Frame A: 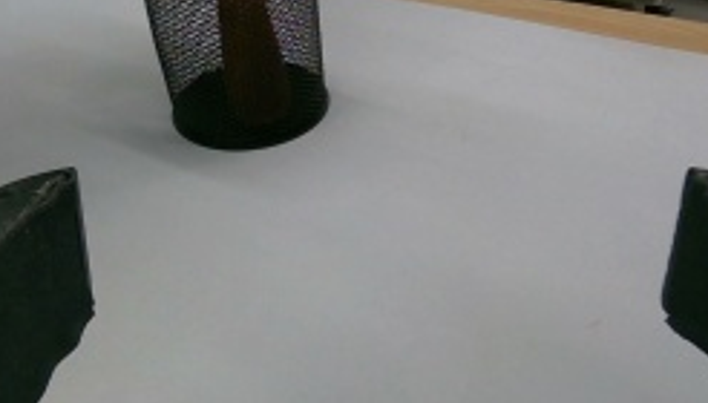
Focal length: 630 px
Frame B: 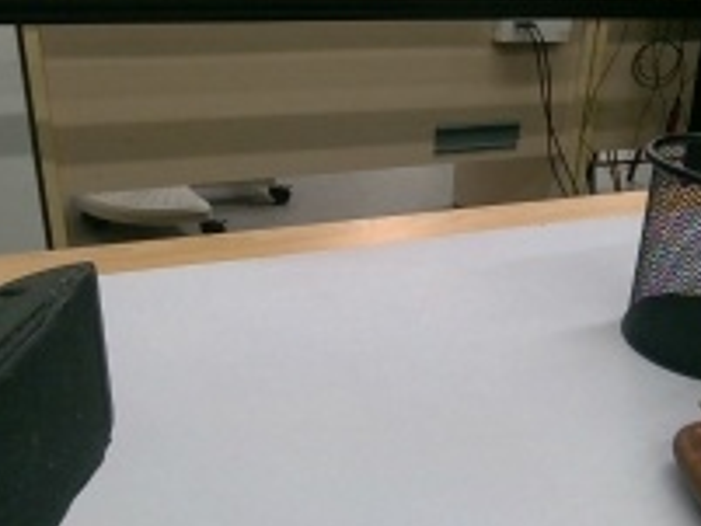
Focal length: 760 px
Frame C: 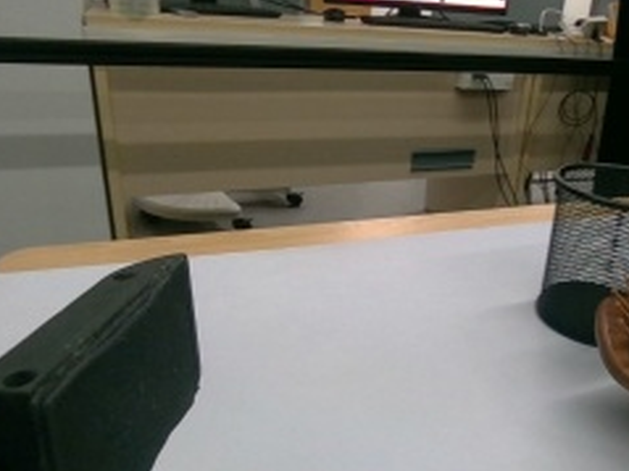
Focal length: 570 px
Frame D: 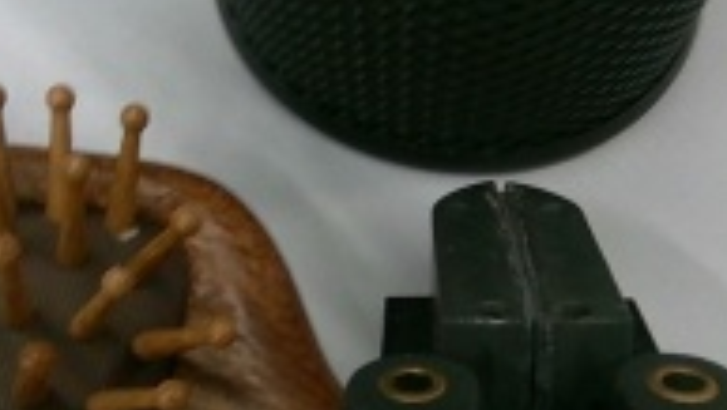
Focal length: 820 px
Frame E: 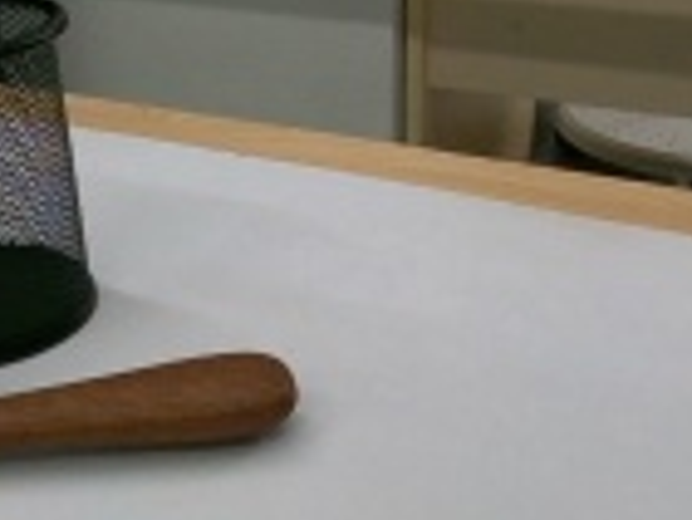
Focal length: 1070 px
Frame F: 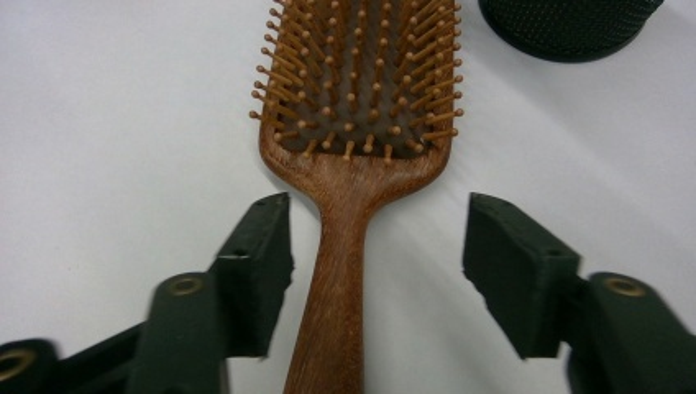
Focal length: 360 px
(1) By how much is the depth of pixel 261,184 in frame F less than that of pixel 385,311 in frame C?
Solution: 22.2 cm
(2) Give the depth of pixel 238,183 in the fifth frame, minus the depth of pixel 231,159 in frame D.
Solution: 33.9 cm
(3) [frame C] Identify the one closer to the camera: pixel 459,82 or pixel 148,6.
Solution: pixel 148,6
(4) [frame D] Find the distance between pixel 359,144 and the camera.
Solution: 12.6 cm
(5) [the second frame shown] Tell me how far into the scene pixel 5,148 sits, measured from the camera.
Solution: 134.4 cm
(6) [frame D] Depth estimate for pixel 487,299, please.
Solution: 7.5 cm
